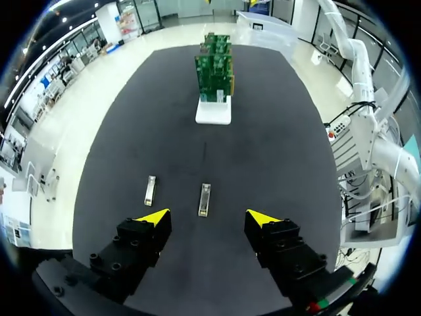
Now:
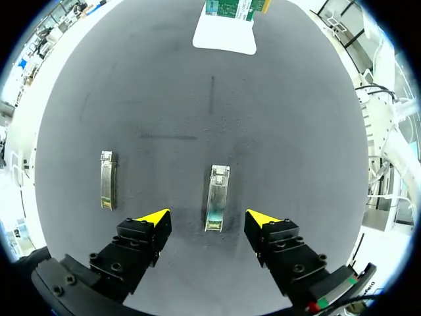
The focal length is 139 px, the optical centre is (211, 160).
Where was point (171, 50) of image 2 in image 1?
[184, 123]
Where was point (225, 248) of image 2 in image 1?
[210, 229]
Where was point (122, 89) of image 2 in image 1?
[159, 145]
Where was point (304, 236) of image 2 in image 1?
hidden
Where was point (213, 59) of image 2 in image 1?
[206, 130]
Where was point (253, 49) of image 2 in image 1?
[229, 120]
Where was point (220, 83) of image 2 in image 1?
[209, 145]
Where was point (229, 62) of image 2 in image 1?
[215, 131]
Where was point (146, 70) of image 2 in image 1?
[171, 136]
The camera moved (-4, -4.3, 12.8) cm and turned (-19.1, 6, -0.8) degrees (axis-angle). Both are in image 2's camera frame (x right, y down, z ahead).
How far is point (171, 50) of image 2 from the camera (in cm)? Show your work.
In image 1: (184, 123)
Lens distortion: too large to triangulate
Estimated depth ≈ 12.6 cm
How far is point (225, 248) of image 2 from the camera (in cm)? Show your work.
In image 1: (210, 229)
Lens distortion: too large to triangulate
Estimated depth ≈ 11.3 cm
